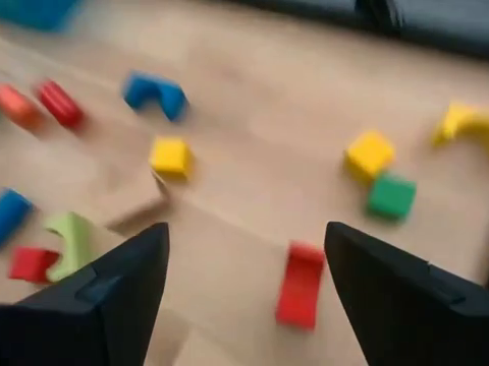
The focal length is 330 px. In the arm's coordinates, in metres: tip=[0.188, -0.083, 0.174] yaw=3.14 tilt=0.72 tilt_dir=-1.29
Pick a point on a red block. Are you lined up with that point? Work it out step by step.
Red block: at (301, 285)
Where the gripper would land if lowered straight down: (284, 273)
Error right in the picture ≈ 0.013 m
Error up in the picture ≈ -0.010 m
Picture right, in the arm's axes = (cos(yaw), sin(yaw)) = (cos(3.14), sin(3.14)) = (-1.000, 0.002)
Picture up, in the arm's axes = (-sin(yaw), cos(yaw)) = (-0.002, -1.000)
Move = error right * picture right + error up * picture up = 0.013 * (-1.000, 0.002) + (-0.010) * (-0.002, -1.000) = (-0.013, 0.010) m
Goal = tip + move = (0.188, -0.083) + (-0.013, 0.010) = (0.175, -0.073) m
Distance to move = sqrt((-0.013)^2 + 0.010^2) = 0.016 m
Lined up (within 0.02 m)? 0.016 < 0.02, so yes
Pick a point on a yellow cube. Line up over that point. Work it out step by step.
Yellow cube: at (371, 154)
Where the gripper would land if lowered straight down: (284, 273)
Error right in the picture ≈ 0.079 m
Error up in the picture ≈ 0.096 m
Picture right, in the arm's axes = (cos(yaw), sin(yaw)) = (cos(3.14), sin(3.14)) = (-1.000, 0.002)
Picture up, in the arm's axes = (-sin(yaw), cos(yaw)) = (-0.002, -1.000)
Move = error right * picture right + error up * picture up = 0.079 * (-1.000, 0.002) + 0.096 * (-0.002, -1.000) = (-0.079, -0.096) m
Goal = tip + move = (0.188, -0.083) + (-0.079, -0.096) = (0.109, -0.179) m
Distance to move = sqrt((-0.079)^2 + (-0.096)^2) = 0.124 m
Lined up before moving (within 0.02 m)? 0.124 >= 0.02, so no
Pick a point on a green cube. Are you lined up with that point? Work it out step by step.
Green cube: at (392, 195)
Where the gripper would land if lowered straight down: (284, 273)
Error right in the picture ≈ 0.090 m
Error up in the picture ≈ 0.058 m
Picture right, in the arm's axes = (cos(yaw), sin(yaw)) = (cos(3.14), sin(3.14)) = (-1.000, 0.002)
Picture up, in the arm's axes = (-sin(yaw), cos(yaw)) = (-0.002, -1.000)
Move = error right * picture right + error up * picture up = 0.090 * (-1.000, 0.002) + 0.058 * (-0.002, -1.000) = (-0.090, -0.058) m
Goal = tip + move = (0.188, -0.083) + (-0.090, -0.058) = (0.098, -0.141) m
Distance to move = sqrt((-0.090)^2 + (-0.058)^2) = 0.107 m
Lined up (within 0.02 m)? 0.107 >= 0.02, so no
